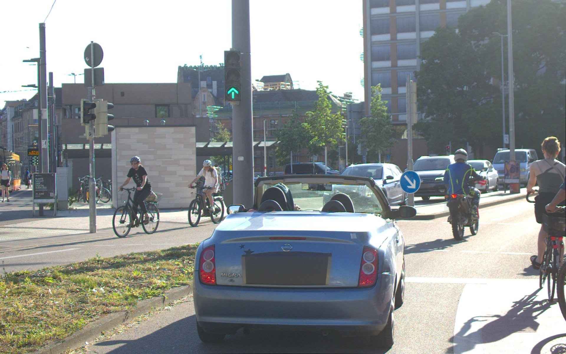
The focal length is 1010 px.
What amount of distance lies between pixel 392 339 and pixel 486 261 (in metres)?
8.03

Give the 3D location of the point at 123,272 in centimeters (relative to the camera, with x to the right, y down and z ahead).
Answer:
(-195, 122, 1249)

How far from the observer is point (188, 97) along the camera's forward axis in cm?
7246

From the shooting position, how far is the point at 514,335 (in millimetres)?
9085

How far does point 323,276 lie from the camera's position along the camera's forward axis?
7.72 meters

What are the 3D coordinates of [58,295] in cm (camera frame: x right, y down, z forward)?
(-230, 125, 1044)

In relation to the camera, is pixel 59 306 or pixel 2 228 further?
pixel 2 228

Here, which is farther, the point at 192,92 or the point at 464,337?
the point at 192,92

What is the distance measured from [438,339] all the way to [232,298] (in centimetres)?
210

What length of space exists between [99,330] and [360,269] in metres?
2.43

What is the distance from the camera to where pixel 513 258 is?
16.0m

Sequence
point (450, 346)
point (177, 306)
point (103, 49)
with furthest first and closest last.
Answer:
point (103, 49) > point (177, 306) > point (450, 346)

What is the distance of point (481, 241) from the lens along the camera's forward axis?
62.3 ft

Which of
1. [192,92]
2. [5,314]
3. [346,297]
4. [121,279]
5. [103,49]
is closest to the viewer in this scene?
[346,297]

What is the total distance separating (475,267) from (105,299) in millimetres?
6324

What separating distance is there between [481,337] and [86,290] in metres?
4.25

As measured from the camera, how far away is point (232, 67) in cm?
1592

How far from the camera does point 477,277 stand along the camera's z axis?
1348 centimetres

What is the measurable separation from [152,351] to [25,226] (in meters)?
18.6

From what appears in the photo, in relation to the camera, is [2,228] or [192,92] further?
[192,92]

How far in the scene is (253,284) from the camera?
775 centimetres

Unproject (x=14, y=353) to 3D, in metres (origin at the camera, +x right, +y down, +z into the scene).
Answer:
(-1.97, 1.32, 7.46)

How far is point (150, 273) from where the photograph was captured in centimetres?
1258
